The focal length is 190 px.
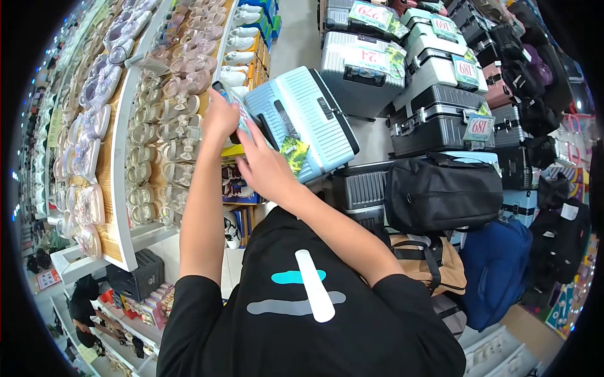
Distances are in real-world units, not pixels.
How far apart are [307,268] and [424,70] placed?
3.424 feet

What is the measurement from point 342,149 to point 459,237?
2.270 ft

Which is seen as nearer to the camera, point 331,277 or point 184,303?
point 184,303

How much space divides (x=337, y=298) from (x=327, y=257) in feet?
0.407

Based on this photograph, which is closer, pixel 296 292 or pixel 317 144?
pixel 296 292

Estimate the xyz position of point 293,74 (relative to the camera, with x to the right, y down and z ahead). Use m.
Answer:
(-0.062, -0.451, 0.660)

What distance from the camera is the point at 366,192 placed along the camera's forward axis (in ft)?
2.309

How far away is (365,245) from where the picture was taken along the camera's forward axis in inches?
12.69

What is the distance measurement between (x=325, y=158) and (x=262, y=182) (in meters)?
0.398

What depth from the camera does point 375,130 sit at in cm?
131.7

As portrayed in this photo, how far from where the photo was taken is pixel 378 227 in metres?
0.669

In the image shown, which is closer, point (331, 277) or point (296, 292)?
point (296, 292)

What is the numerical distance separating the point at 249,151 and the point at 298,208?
0.131 metres

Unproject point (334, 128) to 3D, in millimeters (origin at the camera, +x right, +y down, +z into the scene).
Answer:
(90, -222, 676)

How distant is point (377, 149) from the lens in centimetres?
132.5

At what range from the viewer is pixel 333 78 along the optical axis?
2.565ft

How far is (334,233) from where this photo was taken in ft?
1.075

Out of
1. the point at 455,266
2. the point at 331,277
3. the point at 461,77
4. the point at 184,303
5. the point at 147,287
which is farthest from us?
the point at 147,287

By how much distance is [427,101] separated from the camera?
2.353ft

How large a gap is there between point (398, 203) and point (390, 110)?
93.8 cm

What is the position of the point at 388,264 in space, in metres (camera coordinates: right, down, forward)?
(0.143, 0.135, 0.312)

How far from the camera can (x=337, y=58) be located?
696 millimetres

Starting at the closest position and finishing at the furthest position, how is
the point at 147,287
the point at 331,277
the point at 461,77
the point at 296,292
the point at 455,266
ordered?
the point at 296,292, the point at 331,277, the point at 455,266, the point at 461,77, the point at 147,287
